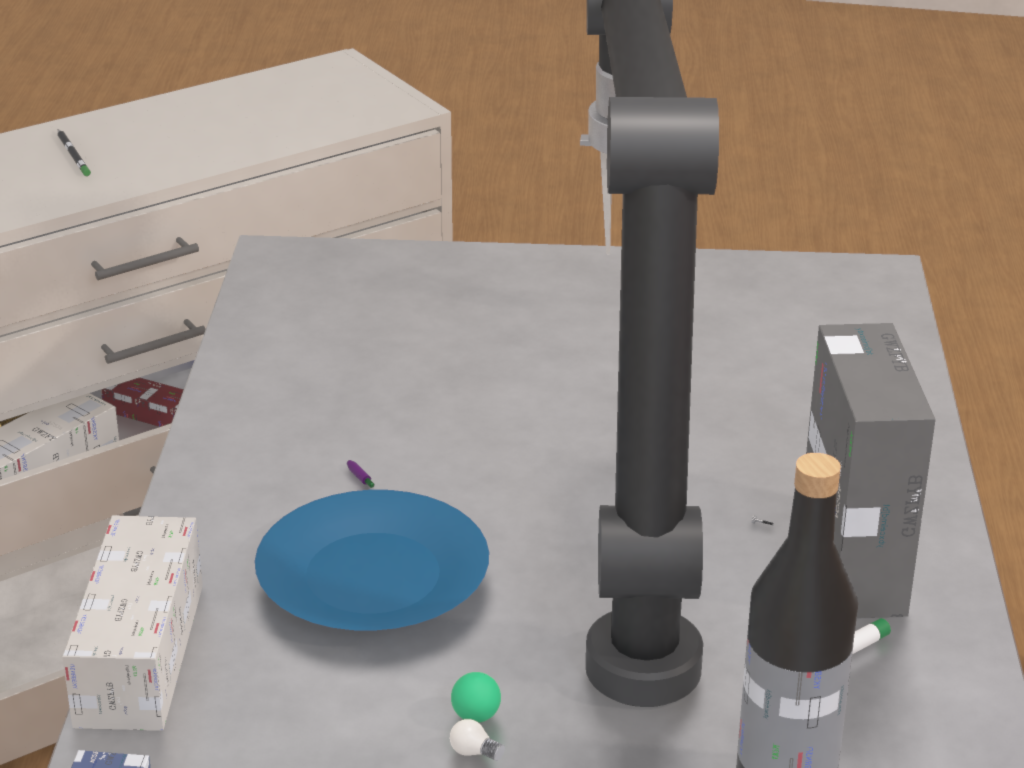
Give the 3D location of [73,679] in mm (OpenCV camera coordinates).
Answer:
(-340, 229, 1564)

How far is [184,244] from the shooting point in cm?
244.9

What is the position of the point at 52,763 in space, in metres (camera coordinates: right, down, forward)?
(-0.355, 0.293, 1.558)

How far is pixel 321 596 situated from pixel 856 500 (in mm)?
460

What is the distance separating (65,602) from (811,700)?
148.3 cm

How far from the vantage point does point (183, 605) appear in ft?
5.448

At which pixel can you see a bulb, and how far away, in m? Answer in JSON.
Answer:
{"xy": [474, 740], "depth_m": 1.551}

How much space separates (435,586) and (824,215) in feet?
6.903

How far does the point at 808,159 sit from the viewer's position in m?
3.888

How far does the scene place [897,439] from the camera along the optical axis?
161.9 cm

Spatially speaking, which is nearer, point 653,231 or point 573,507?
point 653,231

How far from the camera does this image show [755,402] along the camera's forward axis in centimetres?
200.5

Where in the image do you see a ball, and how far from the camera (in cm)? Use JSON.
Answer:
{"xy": [476, 697], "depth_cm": 157.6}

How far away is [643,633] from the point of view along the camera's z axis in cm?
159.8

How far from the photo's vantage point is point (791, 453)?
1.928m

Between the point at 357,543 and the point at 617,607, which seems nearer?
the point at 617,607

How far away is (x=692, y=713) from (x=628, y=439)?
23.8cm

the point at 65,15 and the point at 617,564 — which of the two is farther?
the point at 65,15

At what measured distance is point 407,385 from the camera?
79.85 inches
